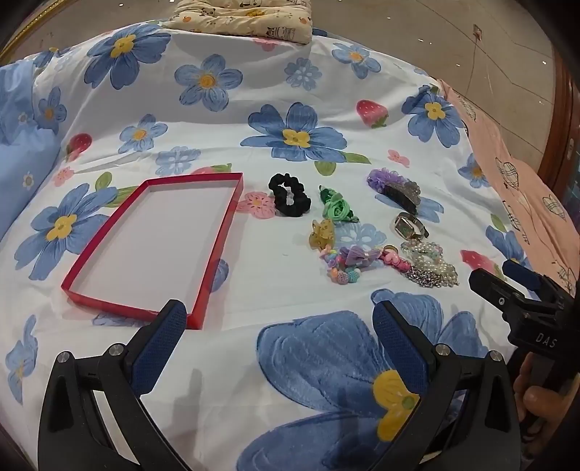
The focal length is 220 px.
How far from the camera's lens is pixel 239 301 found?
0.22 meters

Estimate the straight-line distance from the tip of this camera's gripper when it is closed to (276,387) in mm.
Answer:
82

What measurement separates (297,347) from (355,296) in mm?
97

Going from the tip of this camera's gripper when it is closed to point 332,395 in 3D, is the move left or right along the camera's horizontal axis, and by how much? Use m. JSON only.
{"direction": "right", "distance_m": 0.042}

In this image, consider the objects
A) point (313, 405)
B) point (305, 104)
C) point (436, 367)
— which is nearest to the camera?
point (436, 367)

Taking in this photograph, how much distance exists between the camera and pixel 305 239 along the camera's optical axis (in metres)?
0.30

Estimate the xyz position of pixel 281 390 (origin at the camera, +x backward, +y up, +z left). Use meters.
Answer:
(-0.144, -0.117, -0.001)

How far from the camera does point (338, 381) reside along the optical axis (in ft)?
0.49

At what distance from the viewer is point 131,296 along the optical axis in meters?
0.22

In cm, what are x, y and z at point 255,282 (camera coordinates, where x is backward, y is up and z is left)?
(-24.2, -4.8, 2.6)

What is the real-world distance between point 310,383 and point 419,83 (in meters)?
0.94

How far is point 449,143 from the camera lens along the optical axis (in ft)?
1.76

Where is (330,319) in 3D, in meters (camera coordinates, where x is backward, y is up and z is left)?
(-0.180, -0.069, -0.043)

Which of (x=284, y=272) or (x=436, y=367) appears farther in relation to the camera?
(x=284, y=272)

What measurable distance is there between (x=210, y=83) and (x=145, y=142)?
0.23 m

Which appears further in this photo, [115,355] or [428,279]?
[428,279]

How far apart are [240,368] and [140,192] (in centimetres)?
38.8

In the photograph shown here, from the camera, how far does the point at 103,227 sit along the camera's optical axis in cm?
28.0

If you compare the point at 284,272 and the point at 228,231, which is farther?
the point at 228,231

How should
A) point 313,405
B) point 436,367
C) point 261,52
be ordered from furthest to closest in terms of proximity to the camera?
point 261,52
point 313,405
point 436,367

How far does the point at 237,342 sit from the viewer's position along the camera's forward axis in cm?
16.0

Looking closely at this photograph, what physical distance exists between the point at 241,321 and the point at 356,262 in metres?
0.15

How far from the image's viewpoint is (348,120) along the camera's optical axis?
59.7 cm

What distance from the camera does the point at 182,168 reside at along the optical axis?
0.45 m

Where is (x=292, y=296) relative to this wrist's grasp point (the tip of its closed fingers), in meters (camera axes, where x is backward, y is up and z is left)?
(-0.098, -0.026, -0.013)

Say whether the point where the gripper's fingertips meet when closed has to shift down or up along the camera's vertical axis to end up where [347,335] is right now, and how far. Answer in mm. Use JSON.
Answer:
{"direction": "down", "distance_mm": 48}

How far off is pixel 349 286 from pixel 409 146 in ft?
1.96
